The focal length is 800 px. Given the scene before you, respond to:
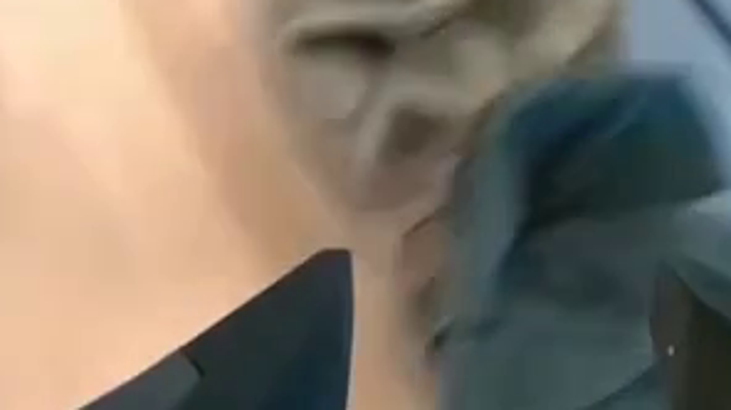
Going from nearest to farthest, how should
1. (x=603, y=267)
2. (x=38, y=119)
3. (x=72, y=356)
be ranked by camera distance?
(x=603, y=267)
(x=72, y=356)
(x=38, y=119)

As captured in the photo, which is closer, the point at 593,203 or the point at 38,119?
the point at 593,203

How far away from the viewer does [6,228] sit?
515 mm

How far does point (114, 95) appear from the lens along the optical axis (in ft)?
1.866

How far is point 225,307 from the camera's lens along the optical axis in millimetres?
518

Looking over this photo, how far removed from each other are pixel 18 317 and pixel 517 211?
0.306 m

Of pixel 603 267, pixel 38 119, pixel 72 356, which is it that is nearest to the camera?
pixel 603 267

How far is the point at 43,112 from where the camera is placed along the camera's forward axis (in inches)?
21.78

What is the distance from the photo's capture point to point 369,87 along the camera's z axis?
0.427 meters

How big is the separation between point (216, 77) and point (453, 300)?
11.52 inches

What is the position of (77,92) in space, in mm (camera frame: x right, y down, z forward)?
(-196, -78, 565)

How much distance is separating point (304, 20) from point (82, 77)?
0.230 meters

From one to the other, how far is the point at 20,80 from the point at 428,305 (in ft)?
1.039

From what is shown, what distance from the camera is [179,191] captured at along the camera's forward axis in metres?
0.546

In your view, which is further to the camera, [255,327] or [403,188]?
[403,188]

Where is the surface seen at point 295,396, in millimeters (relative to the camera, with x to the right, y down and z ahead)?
(-6, 18, 76)

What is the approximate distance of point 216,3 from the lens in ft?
2.031

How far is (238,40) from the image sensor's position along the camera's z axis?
60.8 centimetres

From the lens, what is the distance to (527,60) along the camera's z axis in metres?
0.431

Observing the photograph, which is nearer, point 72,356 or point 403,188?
point 72,356

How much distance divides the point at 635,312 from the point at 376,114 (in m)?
0.163

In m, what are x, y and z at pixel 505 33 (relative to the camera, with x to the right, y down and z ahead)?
(0.080, -0.097, 0.444)

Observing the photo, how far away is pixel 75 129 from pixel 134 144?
1.56 inches
